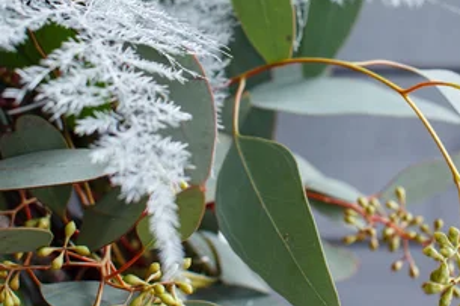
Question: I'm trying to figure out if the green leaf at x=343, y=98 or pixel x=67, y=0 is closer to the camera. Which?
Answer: Pixel x=67, y=0

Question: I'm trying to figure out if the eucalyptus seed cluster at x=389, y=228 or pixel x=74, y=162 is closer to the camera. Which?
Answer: Pixel x=74, y=162

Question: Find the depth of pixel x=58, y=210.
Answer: 50 centimeters

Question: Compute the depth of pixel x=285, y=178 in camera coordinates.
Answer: 48 centimeters

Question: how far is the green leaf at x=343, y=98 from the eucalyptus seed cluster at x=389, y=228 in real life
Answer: 5 centimeters

